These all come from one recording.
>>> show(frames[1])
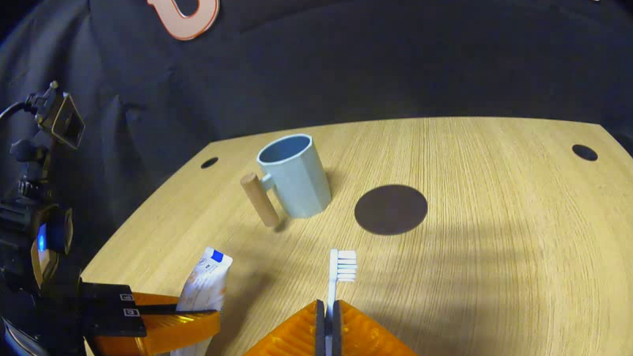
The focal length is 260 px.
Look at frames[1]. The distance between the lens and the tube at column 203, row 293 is 17.7 cm.
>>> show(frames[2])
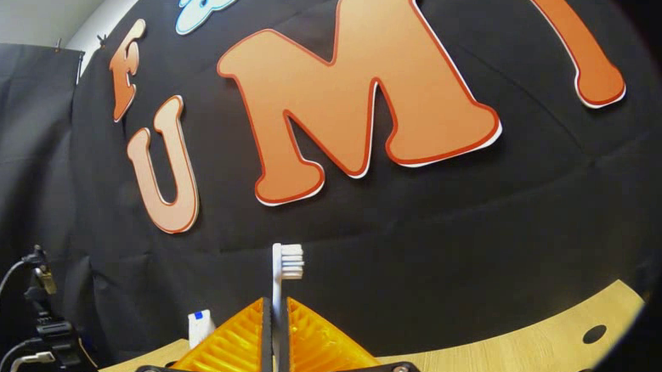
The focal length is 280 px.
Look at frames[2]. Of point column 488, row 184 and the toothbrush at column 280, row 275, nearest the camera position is the toothbrush at column 280, row 275.
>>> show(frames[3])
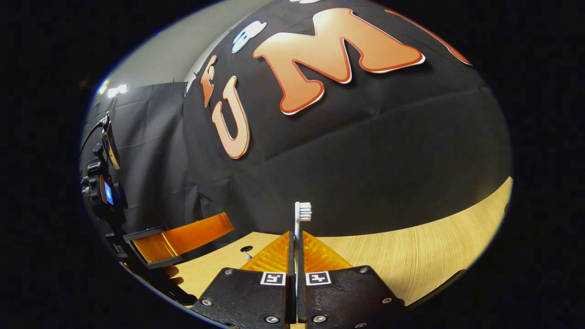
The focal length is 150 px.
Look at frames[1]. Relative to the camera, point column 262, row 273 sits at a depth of 26.0 cm.
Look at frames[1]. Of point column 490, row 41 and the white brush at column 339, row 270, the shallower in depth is the white brush at column 339, row 270.
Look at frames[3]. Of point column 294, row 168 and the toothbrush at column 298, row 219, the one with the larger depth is point column 294, row 168.
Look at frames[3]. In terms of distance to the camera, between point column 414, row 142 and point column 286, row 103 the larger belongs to point column 286, row 103.
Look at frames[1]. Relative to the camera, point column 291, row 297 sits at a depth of 22.6 cm.
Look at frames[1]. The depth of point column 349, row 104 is 51.4 cm.
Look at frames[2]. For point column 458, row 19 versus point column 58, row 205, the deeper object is point column 58, row 205.
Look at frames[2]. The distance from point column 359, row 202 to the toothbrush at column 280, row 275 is 22.9 cm.
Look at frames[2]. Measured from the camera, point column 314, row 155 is 36.5 cm away.
